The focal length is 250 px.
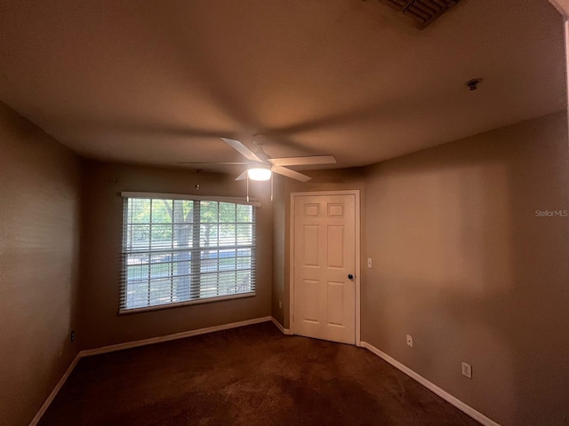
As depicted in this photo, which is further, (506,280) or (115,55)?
(506,280)

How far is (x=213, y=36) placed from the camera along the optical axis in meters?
1.02

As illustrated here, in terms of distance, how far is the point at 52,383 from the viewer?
2.37m

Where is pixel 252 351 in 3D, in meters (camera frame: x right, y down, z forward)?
(-0.43, 1.83, 3.30)

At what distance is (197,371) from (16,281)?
1923 millimetres

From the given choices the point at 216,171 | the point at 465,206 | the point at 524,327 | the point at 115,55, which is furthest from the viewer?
the point at 216,171

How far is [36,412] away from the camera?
6.84 feet

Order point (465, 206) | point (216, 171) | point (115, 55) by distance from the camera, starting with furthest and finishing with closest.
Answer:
point (216, 171), point (465, 206), point (115, 55)

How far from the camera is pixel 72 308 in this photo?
289cm

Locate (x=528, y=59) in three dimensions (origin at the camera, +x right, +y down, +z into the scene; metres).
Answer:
(1.12, -0.71, 1.15)

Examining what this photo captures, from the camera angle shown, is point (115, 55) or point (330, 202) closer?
point (115, 55)

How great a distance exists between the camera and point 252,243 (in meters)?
4.24

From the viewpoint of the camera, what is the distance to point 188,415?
7.19 ft

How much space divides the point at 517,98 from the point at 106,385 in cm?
426

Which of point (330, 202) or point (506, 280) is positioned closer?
point (506, 280)

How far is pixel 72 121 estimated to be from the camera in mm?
1922

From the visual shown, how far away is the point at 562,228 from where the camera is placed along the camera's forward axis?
1.70 m

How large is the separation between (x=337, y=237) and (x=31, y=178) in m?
3.28

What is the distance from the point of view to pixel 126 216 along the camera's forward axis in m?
3.42

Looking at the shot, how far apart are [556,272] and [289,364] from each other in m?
2.63

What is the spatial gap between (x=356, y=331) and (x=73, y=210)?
386 centimetres

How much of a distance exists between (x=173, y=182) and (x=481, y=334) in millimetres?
3967

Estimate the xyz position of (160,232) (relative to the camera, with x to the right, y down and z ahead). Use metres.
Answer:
(-1.79, 0.28, 3.61)
